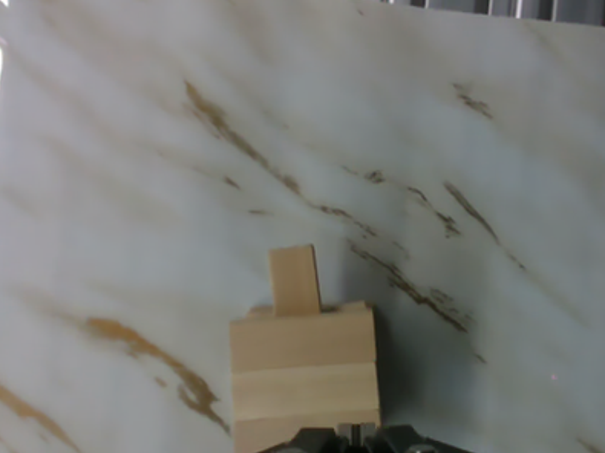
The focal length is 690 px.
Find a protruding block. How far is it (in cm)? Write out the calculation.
Location: (294, 279)
Opposite edges: (291, 246), (297, 315)
Size in the image = √((297 - 291)² + (315 - 246)²) = 69 px
True size ≈ 3.7 cm
Distance from the camera = focal length × true size / size in the image = 690 × 3.7 / 69 = 37.0 cm
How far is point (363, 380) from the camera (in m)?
0.35
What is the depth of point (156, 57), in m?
0.42
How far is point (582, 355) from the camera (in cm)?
42.3
